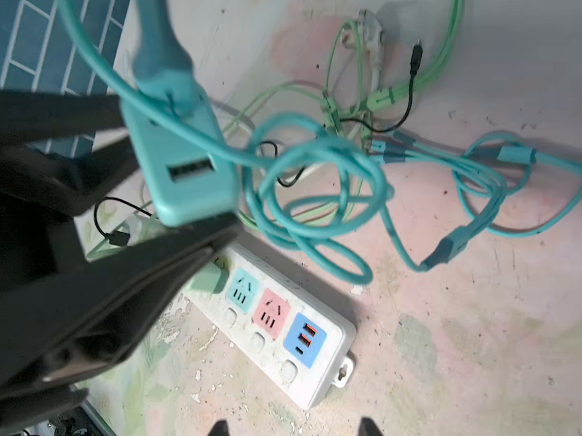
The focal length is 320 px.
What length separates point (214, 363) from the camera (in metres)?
0.360

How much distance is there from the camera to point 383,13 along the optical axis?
335 mm

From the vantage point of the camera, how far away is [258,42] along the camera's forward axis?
42.1 centimetres

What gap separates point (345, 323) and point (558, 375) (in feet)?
0.480

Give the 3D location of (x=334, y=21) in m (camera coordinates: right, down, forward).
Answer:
(0.047, -0.194, 0.366)

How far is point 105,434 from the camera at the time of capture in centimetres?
43.8

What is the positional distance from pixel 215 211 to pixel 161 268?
0.073 feet

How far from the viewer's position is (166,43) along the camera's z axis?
7.6 cm

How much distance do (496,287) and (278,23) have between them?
35.8cm

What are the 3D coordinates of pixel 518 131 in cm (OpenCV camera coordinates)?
(17.2, -6.0, 25.2)

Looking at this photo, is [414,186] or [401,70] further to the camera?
[401,70]

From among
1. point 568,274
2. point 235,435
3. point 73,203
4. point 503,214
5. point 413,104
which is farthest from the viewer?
point 235,435

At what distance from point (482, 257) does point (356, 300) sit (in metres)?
0.106

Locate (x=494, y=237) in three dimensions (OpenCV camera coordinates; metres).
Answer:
(0.154, 0.015, 0.245)

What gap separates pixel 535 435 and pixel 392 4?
35.9 cm

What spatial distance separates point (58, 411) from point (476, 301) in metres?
0.261

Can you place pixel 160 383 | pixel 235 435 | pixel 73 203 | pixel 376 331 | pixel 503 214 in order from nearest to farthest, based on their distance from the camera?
pixel 73 203
pixel 503 214
pixel 376 331
pixel 235 435
pixel 160 383

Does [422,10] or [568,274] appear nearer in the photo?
[568,274]

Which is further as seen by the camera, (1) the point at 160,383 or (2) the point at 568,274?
(1) the point at 160,383

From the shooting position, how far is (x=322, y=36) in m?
0.370

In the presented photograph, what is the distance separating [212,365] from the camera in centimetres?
36.0

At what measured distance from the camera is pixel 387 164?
300mm

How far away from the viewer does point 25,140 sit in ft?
0.329
